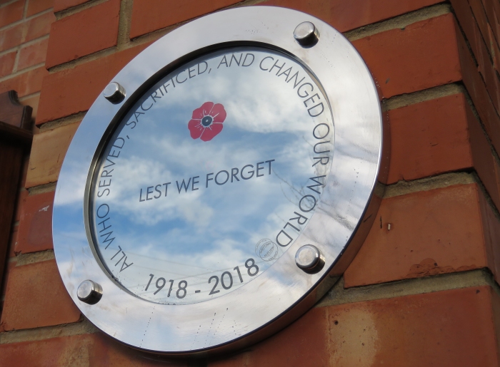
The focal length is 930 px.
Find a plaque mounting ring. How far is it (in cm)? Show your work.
Position in the image: (278, 277)
Opposite edges: (113, 337), (347, 40)
Size in the image = √((347 - 113)² + (337 - 40)²) = 378 px
Actual size ≈ 32.5 cm
Depth = focal length × actual size / size in the image = 930 × 32.5 / 378 = 80.0 cm
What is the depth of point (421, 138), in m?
0.78
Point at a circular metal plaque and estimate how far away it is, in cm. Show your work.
Position in the image: (218, 183)
Opposite edges: (101, 328), (338, 35)
Size in the image = √((338 - 101)² + (328 - 35)²) = 377 px
Actual size ≈ 33.6 cm
Depth = focal length × actual size / size in the image = 930 × 33.6 / 377 = 82.9 cm
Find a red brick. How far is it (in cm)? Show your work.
Position in the image: (422, 236)
Opposite edges: (343, 275), (479, 212)
Size in the image = √((479 - 343)² + (275 - 212)²) = 150 px
Actual size ≈ 12.1 cm
Depth = focal length × actual size / size in the image = 930 × 12.1 / 150 = 75.0 cm
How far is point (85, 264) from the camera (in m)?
0.85
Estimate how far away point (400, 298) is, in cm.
74.0
